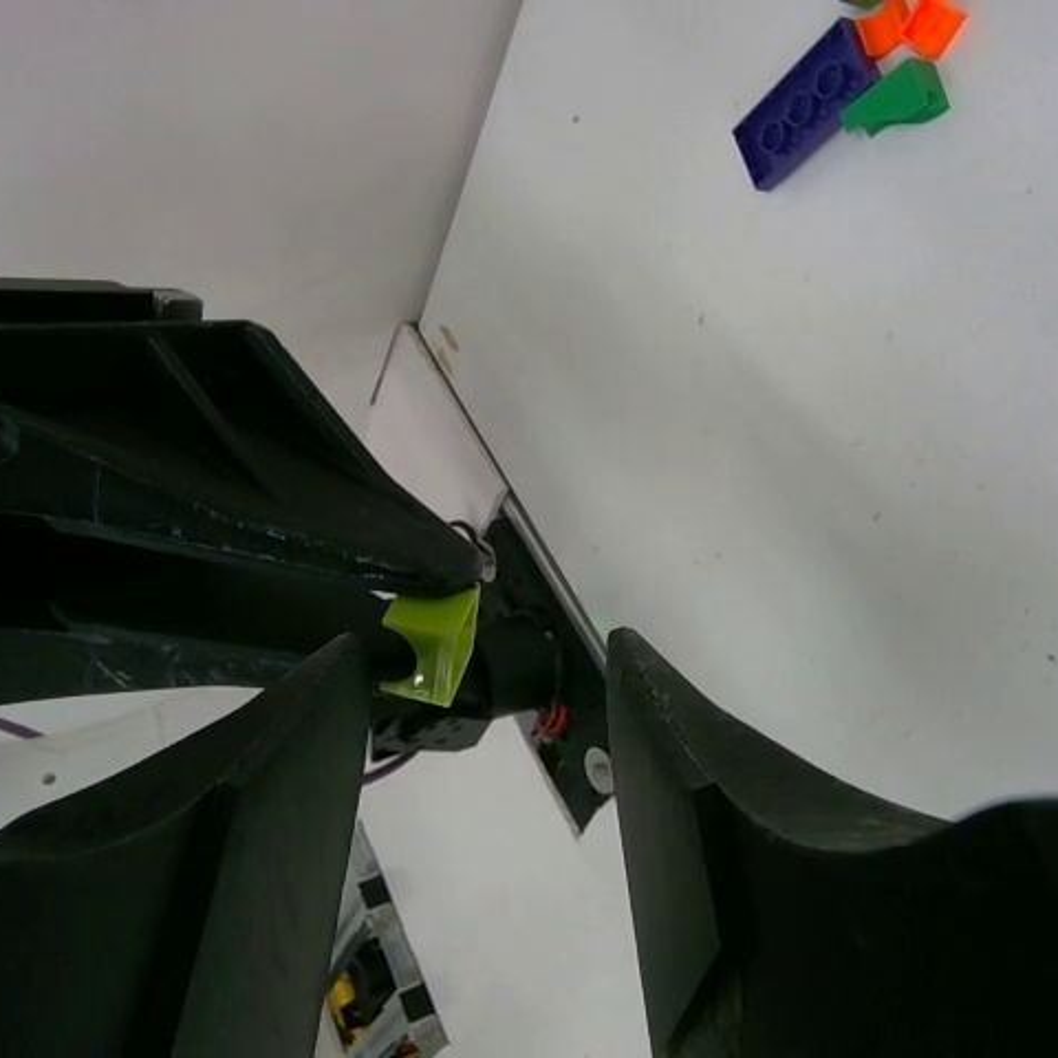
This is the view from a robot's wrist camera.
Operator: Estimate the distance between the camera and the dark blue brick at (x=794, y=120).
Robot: About 36 cm
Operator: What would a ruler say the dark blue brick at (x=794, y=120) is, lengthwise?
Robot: About 6 cm
